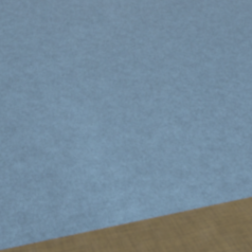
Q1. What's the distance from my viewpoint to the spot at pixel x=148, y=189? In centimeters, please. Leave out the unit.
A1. 173

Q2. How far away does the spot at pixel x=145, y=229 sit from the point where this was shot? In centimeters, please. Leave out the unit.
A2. 28

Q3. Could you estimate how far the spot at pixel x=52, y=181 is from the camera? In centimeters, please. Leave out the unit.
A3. 172

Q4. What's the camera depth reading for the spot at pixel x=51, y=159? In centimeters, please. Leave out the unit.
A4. 186

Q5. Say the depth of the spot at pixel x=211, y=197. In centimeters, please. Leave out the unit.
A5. 171

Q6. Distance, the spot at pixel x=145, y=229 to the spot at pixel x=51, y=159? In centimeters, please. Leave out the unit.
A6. 162

